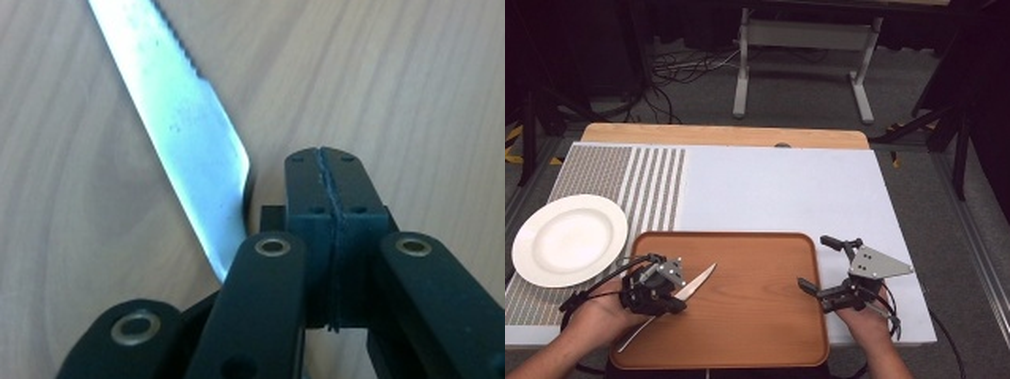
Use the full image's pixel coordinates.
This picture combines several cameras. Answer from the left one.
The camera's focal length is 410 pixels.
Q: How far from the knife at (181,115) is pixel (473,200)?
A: Straight line: 9.1 cm.
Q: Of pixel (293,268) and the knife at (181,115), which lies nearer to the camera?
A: Pixel (293,268) sits closer.
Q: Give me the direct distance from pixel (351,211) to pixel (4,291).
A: About 9.1 cm, straight-line.
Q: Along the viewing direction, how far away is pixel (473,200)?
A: Looks like 12.0 cm.
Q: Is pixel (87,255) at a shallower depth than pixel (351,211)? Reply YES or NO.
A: NO
